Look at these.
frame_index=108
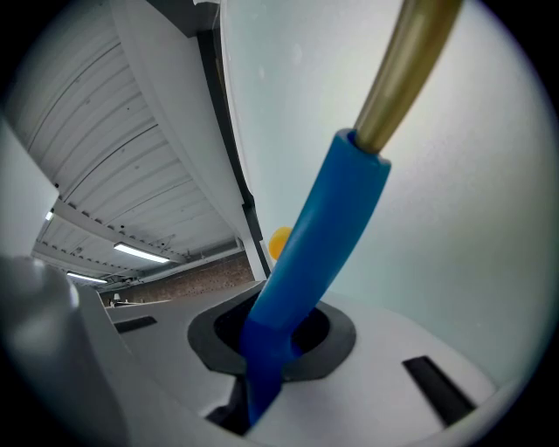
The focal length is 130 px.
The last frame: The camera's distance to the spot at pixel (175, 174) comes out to 1005 millimeters.
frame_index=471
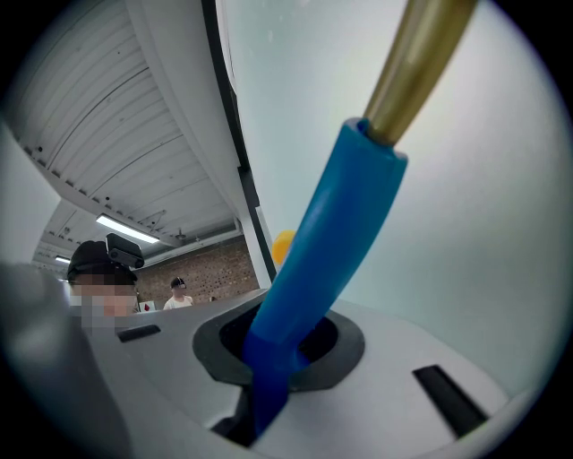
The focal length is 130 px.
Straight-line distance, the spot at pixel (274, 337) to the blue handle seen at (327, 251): 53 millimeters.
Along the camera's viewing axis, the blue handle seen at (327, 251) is 44 millimeters out.
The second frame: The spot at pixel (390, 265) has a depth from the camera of 89 millimeters.
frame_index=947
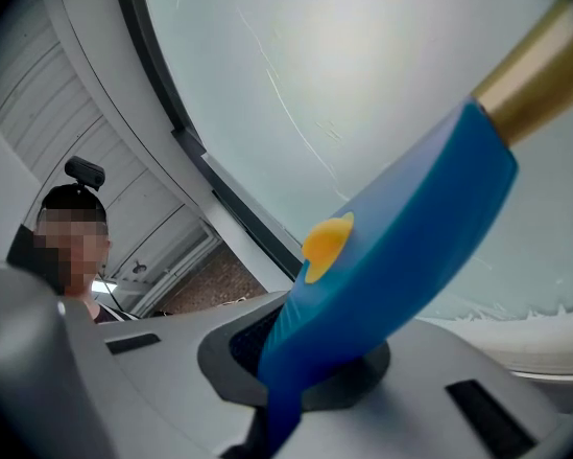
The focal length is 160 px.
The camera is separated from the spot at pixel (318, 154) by 213 millimeters.
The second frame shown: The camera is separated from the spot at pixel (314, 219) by 44 millimeters.
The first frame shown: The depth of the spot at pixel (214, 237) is 2244 millimeters.
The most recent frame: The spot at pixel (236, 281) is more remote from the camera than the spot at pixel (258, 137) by 1784 millimeters.
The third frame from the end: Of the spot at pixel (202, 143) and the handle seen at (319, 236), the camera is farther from the spot at pixel (202, 143).
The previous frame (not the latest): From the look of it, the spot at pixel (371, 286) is 113 millimeters from the camera.
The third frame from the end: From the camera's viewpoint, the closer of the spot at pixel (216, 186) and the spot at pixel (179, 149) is the spot at pixel (179, 149).
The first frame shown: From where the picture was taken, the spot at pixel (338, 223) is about 43 millimeters away.
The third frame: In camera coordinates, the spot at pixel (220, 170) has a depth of 744 millimeters.
